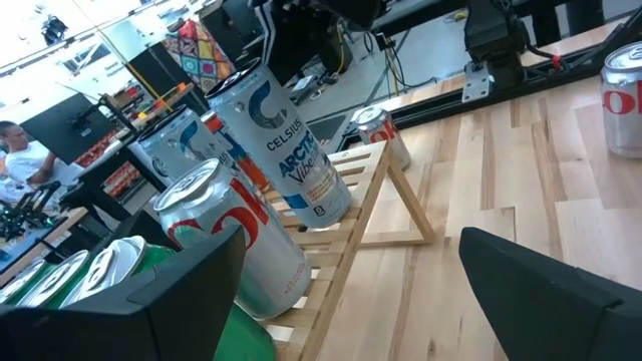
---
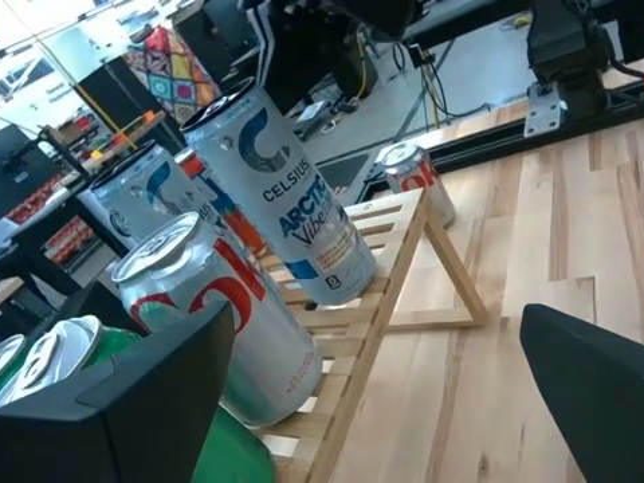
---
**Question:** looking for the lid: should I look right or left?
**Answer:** left

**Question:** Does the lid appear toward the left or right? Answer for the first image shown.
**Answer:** left

